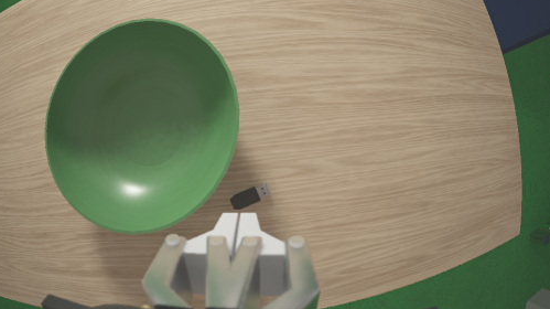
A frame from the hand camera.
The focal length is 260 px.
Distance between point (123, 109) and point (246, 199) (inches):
6.5
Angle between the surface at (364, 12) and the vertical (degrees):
90
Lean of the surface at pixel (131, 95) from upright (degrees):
80
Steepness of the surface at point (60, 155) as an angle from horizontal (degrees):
70
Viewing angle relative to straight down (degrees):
7
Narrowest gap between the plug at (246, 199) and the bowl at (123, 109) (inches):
1.5
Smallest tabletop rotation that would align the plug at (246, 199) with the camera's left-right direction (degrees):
24
